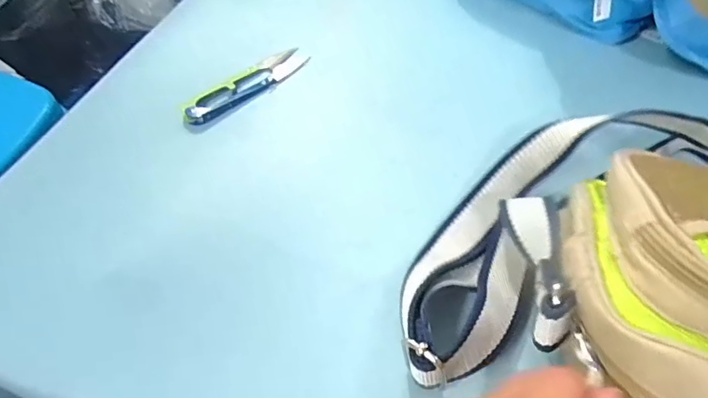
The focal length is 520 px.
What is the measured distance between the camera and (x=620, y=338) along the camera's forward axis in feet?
0.73

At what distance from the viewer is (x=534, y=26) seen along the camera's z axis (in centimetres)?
48.2

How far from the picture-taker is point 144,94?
446mm

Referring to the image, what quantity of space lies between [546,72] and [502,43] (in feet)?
0.17

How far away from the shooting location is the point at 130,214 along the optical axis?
0.38 metres

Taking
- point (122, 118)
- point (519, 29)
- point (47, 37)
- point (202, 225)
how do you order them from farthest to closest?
point (47, 37), point (519, 29), point (122, 118), point (202, 225)

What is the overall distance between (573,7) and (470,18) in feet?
0.30

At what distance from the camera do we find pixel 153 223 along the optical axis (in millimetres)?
376

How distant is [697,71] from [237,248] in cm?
41.7

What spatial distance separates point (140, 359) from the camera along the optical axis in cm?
29.6

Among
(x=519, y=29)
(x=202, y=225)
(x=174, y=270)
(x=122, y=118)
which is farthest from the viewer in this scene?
(x=519, y=29)

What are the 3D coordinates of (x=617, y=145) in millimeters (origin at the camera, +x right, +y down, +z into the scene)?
(197, -40, 387)

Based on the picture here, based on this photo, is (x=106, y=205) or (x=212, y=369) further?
(x=106, y=205)

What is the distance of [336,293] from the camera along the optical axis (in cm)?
33.0

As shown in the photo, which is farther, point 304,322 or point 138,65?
point 138,65

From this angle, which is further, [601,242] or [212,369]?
[212,369]

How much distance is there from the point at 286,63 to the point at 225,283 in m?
0.21

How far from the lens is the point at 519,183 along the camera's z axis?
0.36m

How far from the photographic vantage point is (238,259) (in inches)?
13.84

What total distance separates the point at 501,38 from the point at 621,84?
112 mm

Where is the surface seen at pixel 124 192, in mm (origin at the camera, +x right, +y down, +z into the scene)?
(-176, -5, 396)

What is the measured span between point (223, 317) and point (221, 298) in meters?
0.01

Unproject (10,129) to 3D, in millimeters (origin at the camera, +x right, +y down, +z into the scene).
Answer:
(-535, -109, 807)
